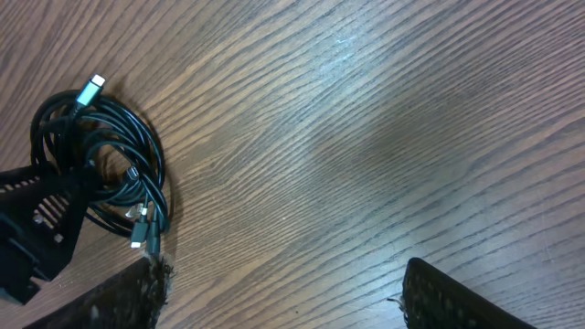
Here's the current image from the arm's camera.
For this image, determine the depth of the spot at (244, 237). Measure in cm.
25.7 cm
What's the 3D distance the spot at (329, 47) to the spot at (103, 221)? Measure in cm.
26.2 cm
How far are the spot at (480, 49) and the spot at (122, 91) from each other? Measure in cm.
27.1 cm
